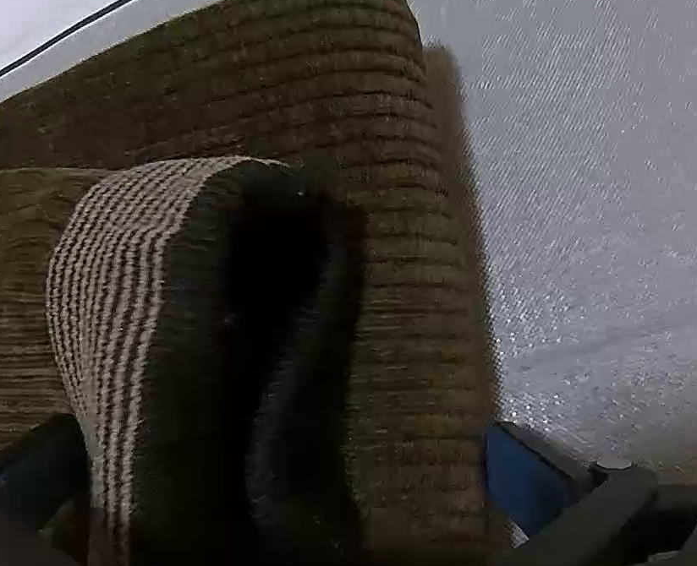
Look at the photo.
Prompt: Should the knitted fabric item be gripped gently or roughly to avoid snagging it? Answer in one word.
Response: Gently

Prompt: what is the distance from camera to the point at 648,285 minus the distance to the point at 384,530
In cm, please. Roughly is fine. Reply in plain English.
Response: Depth-wise, the point at 648,285 exceeds the point at 384,530 by 3 cm.

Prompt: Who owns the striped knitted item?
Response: The photo doesn't show who owns it, so I can't tell.

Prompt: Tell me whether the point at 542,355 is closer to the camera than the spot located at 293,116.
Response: No

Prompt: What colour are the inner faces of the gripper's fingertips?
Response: Dark blue

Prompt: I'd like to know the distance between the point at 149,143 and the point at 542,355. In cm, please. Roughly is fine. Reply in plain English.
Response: Going straight from the point at 149,143 to the point at 542,355 covers 12 cm.

